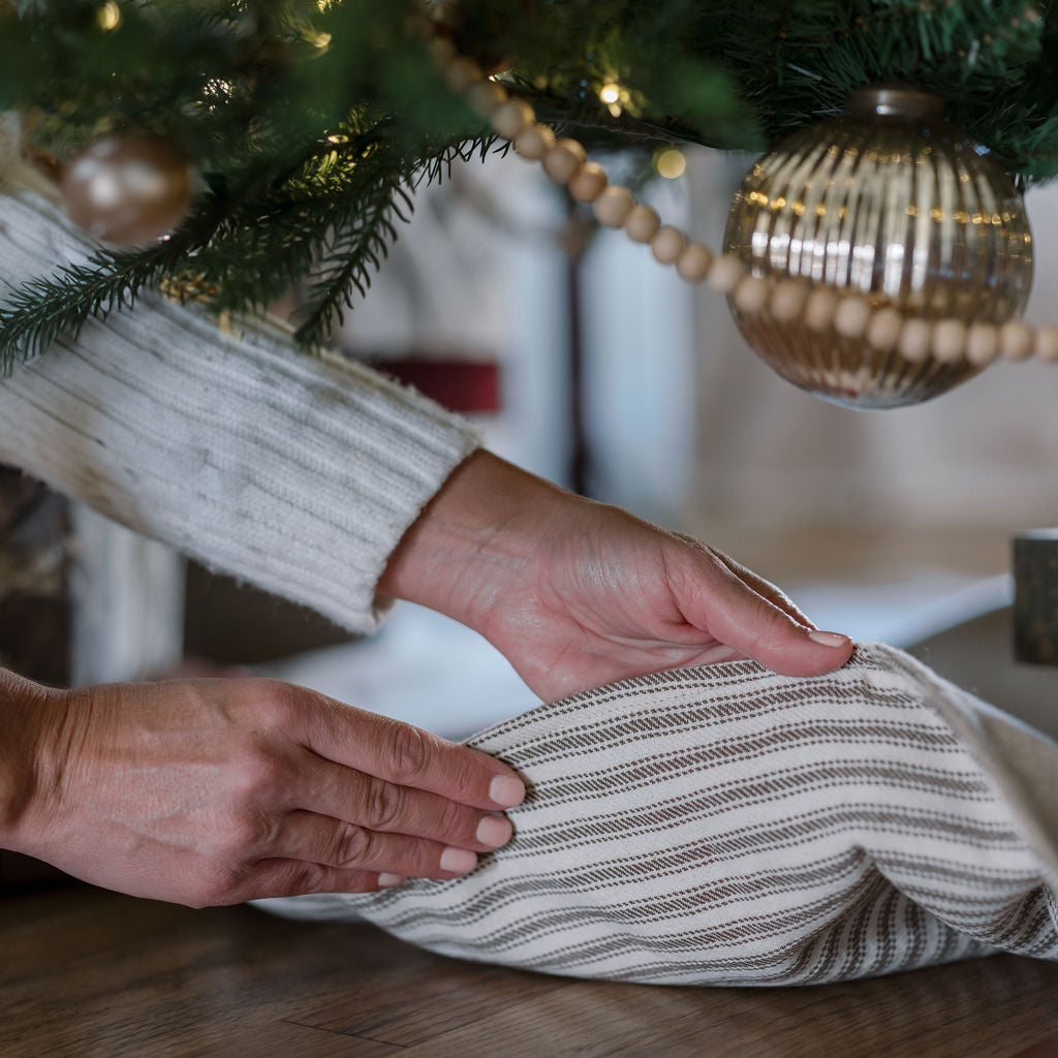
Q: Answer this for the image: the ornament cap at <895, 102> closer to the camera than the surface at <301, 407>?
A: Yes.
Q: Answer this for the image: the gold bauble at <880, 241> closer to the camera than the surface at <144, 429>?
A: Yes.
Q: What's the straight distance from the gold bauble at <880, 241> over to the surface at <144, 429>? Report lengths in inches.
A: 15.0 in.
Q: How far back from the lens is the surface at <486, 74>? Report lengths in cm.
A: 55.9 cm.
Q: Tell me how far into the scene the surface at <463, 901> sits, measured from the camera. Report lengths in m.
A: 0.714 m.
